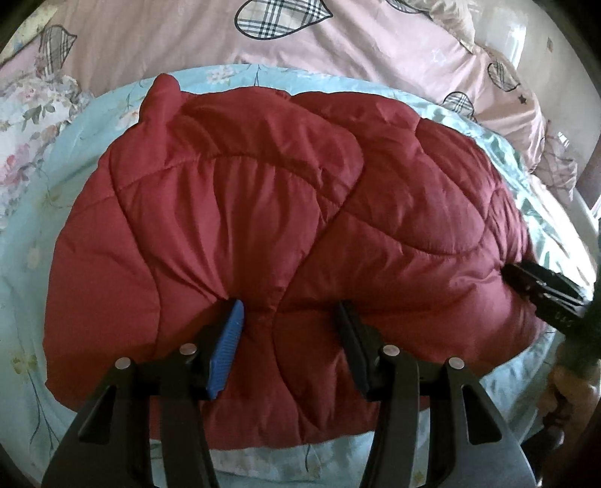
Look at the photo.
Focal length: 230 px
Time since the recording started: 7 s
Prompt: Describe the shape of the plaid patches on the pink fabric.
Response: The plaid patches are heart-shaped.

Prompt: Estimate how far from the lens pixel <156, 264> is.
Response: about 4.2 inches

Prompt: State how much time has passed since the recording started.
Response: 7 seconds

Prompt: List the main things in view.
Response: Red quilted item, floral bedding, pink bedding, black clamps

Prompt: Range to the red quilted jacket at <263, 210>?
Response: about 4.8 inches

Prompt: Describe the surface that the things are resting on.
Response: They are on a bed-like surface covered with light blue floral fabric.

